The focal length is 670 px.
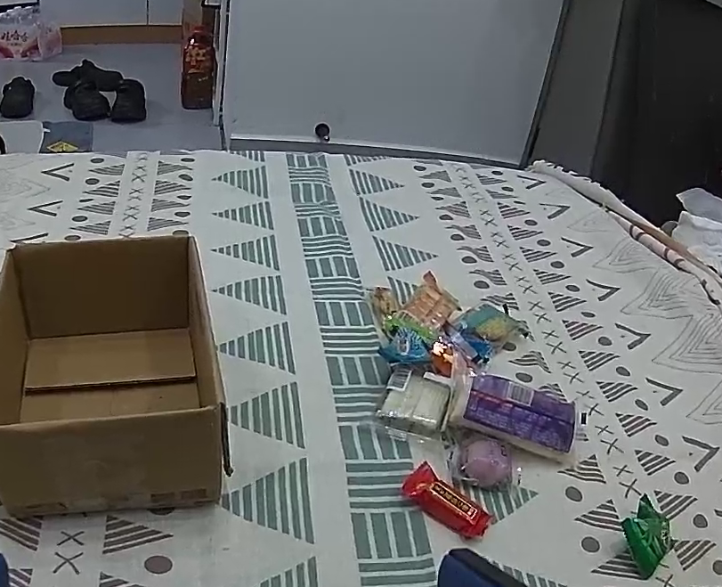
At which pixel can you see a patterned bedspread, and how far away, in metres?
(295,586), 0.388 metres

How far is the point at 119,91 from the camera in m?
1.97

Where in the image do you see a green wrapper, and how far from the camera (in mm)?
(646, 531), 439 mm

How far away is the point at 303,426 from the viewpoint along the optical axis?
49.5cm

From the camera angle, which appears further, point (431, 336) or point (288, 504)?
point (431, 336)

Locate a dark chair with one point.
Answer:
(685, 85)

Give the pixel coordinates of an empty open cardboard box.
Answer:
[98,370]

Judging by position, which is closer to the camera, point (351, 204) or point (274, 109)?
point (351, 204)

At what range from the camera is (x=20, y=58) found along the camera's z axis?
232.3 cm

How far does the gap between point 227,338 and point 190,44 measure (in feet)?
5.52

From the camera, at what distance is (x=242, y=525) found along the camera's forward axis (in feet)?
1.36

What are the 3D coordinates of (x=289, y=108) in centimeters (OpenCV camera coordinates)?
(-18.6, -53.0, 183.8)

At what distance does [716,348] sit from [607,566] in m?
0.33

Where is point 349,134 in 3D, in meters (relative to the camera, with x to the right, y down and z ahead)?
(-0.022, -0.465, 1.903)

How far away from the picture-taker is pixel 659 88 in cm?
89.4

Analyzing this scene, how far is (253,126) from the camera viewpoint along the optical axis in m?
1.86

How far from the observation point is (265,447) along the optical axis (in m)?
0.47

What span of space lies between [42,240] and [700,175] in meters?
0.95

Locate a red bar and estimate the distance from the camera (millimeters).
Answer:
(444,501), 445 millimeters

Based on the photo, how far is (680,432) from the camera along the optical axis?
572 mm

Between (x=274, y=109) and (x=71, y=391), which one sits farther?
(x=274, y=109)

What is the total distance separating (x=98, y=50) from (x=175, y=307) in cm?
241.0

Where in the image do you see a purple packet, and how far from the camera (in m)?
(522,415), 0.498 m
